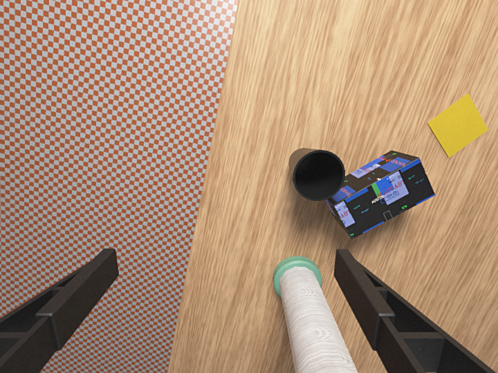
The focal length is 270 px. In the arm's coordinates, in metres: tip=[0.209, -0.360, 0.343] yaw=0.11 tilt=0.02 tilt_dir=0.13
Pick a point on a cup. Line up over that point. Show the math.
Cup: at (316, 173)
Spot straight below the gripper: (237, 154)
Gap right in the picture: about 0.128 m
Gap up in the picture: about -0.028 m
Picture right, in the arm's axes = (cos(yaw), sin(yaw)) = (cos(0.11), sin(0.11)) = (0.994, 0.110)
Picture up, in the arm's axes = (-sin(yaw), cos(yaw)) = (-0.110, 0.994)
Move = gap right * picture right + gap up * picture up = 0.128 * (0.994, 0.110) + (-0.028) * (-0.110, 0.994) = (0.130, -0.014) m
New position = tip + move = (0.209, -0.360) + (0.130, -0.014) = (0.339, -0.374) m
Length of the move = sqrt(0.130^2 + (-0.014)^2) = 0.131 m
Lined up before the move (within 0.02 m)? 0.131 >= 0.02, so no
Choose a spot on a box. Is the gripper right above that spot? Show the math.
Box: at (380, 192)
Spot straight below the gripper: (237, 154)
Gap right in the picture: about 0.207 m
Gap up in the picture: about -0.044 m
Picture right, in the arm's axes = (cos(yaw), sin(yaw)) = (cos(0.11), sin(0.11)) = (0.994, 0.110)
Picture up, in the arm's axes = (-sin(yaw), cos(yaw)) = (-0.110, 0.994)
Move = gap right * picture right + gap up * picture up = 0.207 * (0.994, 0.110) + (-0.044) * (-0.110, 0.994) = (0.211, -0.021) m
New position = tip + move = (0.209, -0.360) + (0.211, -0.021) = (0.420, -0.381) m
Length of the move = sqrt(0.211^2 + (-0.021)^2) = 0.212 m
Lined up (within 0.02 m)? 0.212 >= 0.02, so no
